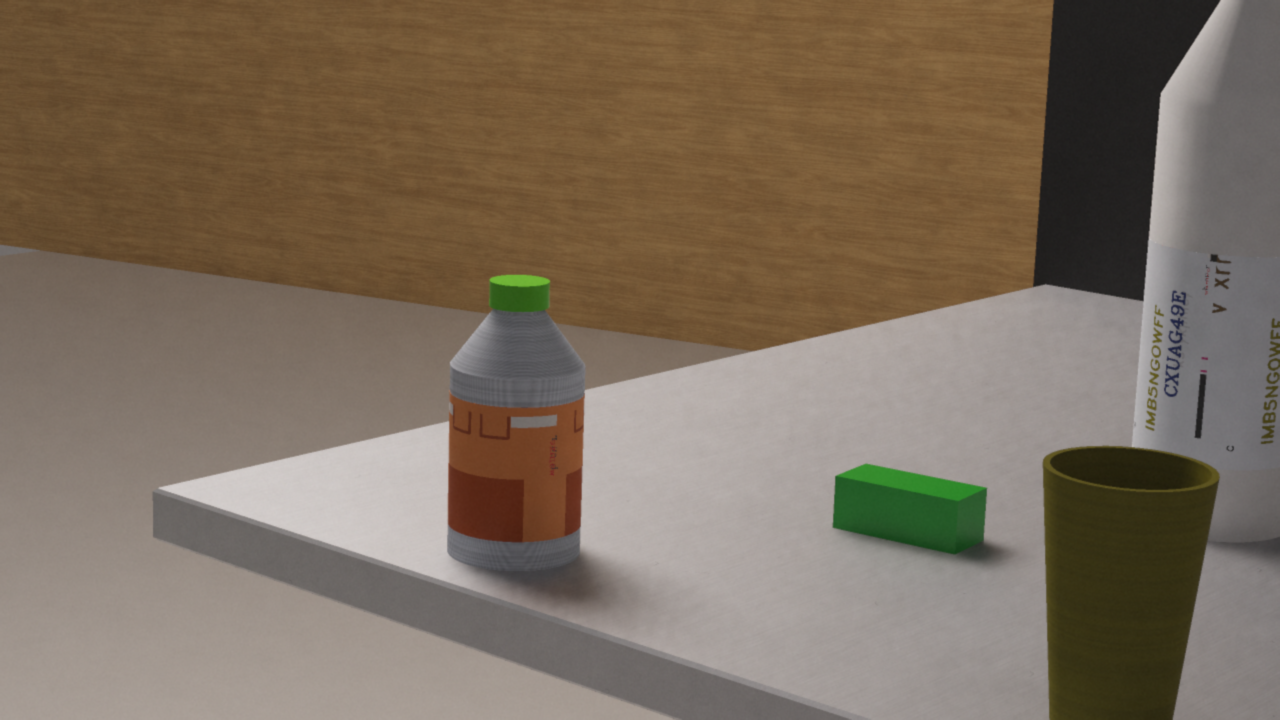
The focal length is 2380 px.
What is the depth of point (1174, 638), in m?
0.969
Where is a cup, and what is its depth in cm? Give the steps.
Location: (1121, 577)
Endpoints: (1046, 583), (1198, 583)
Span in the image = 1198 - 1046 = 152 px
Real span ≈ 6.1 cm
Distance from the camera = focal length × real span / span in the image = 2380 × 6.1 / 152 = 95.5 cm
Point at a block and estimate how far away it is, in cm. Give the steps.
Location: (910, 508)
Endpoints: (834, 493), (984, 523)
Span in the image = √((984 - 834)² + (523 - 493)²) = 153 px
Real span ≈ 8.1 cm
Distance from the camera = focal length × real span / span in the image = 2380 × 8.1 / 153 = 126.0 cm
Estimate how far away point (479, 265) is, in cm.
567.5
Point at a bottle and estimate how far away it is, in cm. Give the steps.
Location: (516, 436)
Endpoints: (514, 570), (519, 275)
Span in the image = √((519 - 514)² + (570 - 275)²) = 295 px
Real span ≈ 14.6 cm
Distance from the camera = focal length × real span / span in the image = 2380 × 14.6 / 295 = 117.8 cm
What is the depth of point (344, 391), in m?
4.874
